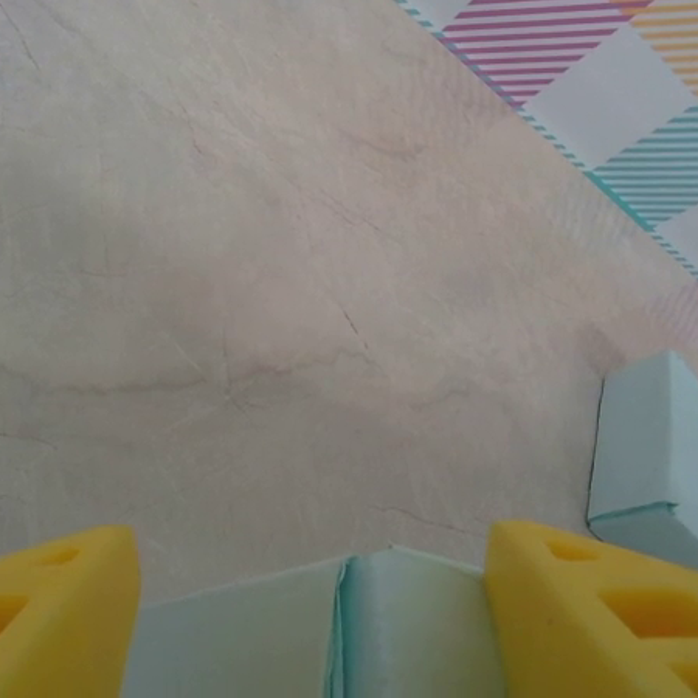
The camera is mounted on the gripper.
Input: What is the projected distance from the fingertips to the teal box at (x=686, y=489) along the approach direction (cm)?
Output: 14.5 centimeters.
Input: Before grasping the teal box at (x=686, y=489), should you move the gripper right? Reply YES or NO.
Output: YES.
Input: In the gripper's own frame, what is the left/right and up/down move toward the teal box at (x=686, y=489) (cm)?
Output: 17.3 centimeters to the right, then 11.3 centimeters down.
